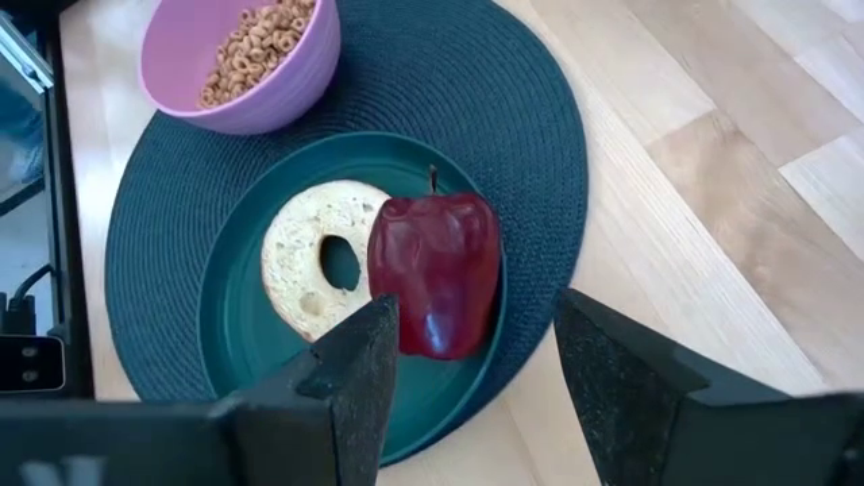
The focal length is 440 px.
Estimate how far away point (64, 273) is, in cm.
37.5
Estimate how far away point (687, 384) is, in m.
0.063
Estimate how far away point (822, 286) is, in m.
0.213
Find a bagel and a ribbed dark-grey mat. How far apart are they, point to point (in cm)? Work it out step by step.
Bagel: at (313, 257), depth ≈ 27.7 cm
Ribbed dark-grey mat: at (500, 122), depth ≈ 29.1 cm
Gap across the image ≈ 15.0 cm
Depth gap = 29.1 − 27.7 = 1.4 cm
Distance = √(gap across the image² + depth gap²) = √(15.0² + 1.4²) = 15.1 cm
